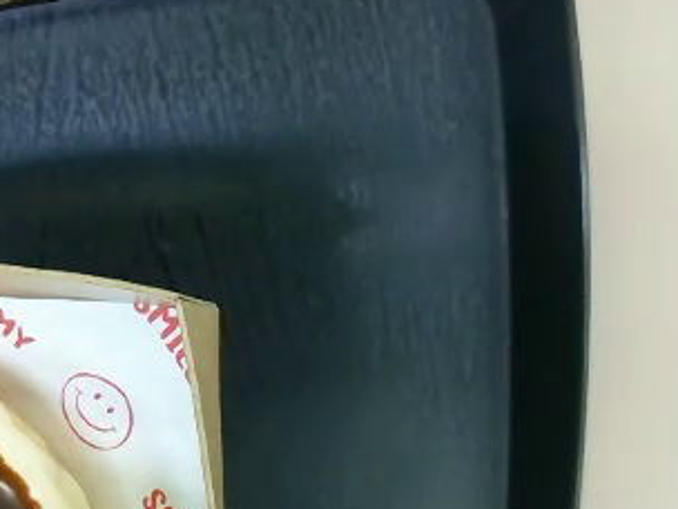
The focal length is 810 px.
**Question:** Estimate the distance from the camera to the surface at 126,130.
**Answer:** 9.9 inches

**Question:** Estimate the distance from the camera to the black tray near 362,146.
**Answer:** 10.2 inches

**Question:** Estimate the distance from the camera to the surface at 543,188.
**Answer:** 10.0 inches

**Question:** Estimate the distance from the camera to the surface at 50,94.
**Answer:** 9.7 inches

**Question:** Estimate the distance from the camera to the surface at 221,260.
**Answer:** 10.3 inches

